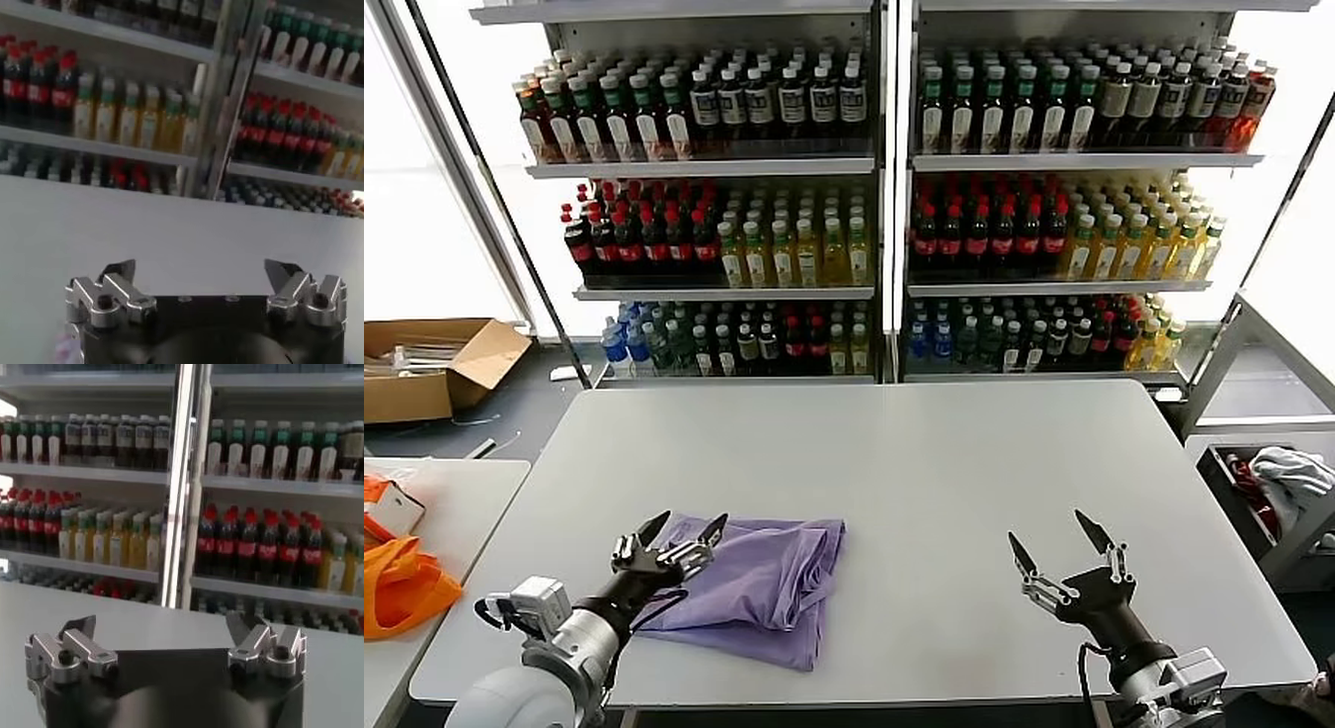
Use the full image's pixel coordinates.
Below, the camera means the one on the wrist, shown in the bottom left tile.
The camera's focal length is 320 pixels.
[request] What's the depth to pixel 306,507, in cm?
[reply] Around 139.9 centimeters.
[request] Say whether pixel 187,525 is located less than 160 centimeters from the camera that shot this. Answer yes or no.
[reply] yes
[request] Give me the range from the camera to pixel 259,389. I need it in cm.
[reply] 111.3 centimeters from the camera.
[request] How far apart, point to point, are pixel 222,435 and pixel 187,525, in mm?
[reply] 339 millimeters
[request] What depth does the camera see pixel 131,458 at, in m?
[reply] About 1.222 meters.
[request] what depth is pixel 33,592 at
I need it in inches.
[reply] Approximately 26.6 inches.
